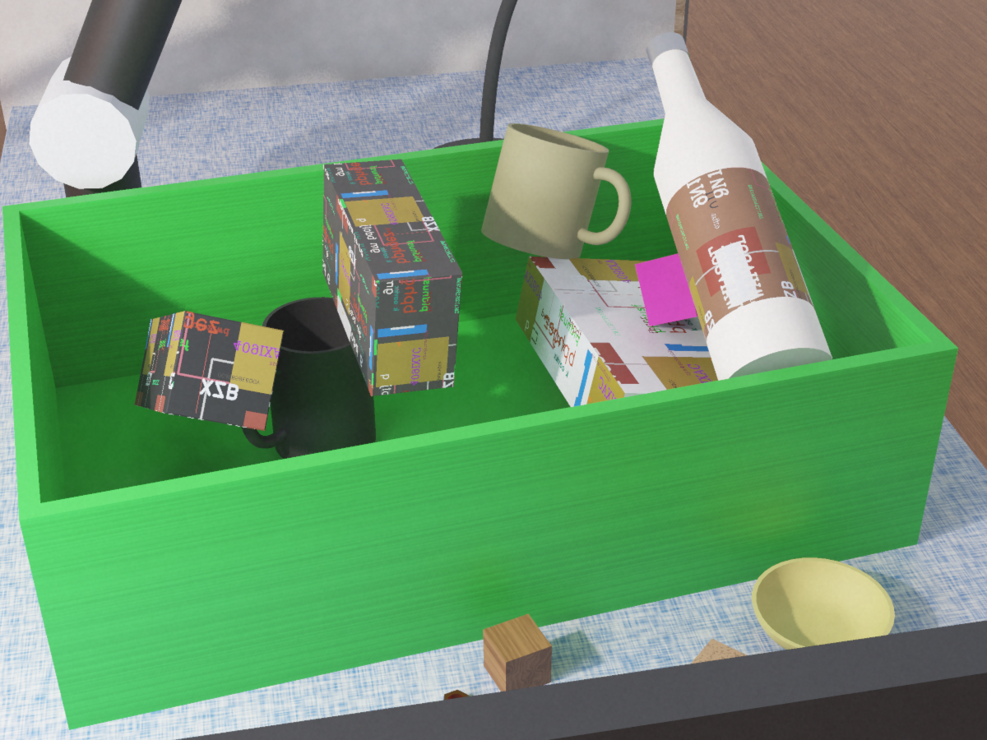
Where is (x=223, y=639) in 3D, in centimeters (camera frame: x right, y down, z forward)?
(-16.9, 16.8, 90.6)

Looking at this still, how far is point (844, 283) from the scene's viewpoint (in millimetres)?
1068

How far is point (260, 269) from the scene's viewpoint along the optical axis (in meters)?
1.22

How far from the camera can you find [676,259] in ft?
3.46

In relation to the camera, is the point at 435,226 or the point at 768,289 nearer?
the point at 768,289

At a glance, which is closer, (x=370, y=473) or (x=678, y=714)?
(x=678, y=714)

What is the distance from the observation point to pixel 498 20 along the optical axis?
143.4cm

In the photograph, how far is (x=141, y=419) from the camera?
1180mm

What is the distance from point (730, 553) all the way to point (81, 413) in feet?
1.78

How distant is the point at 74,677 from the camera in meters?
0.89

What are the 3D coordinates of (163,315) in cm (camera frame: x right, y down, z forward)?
(-27.6, -4.6, 121.1)

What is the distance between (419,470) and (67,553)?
210 millimetres

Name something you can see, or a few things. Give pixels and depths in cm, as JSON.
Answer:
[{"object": "box", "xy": [390, 277], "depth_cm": 97.3}]

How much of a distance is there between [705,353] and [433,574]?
0.910ft

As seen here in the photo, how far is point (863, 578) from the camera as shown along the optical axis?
0.99 m

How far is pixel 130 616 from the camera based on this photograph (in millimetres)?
874

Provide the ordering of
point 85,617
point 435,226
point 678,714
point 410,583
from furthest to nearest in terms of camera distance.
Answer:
point 435,226
point 410,583
point 85,617
point 678,714

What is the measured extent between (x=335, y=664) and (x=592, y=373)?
10.80 inches
